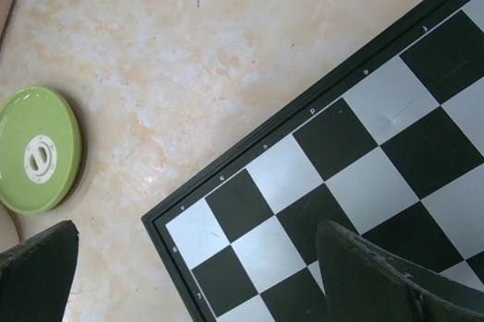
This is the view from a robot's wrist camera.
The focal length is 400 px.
Gripper's leading side when heading for the green round lid, camera view: left or right?
left
If you faced the camera, which of your ears, right or left, would be farther from the green round lid?
left
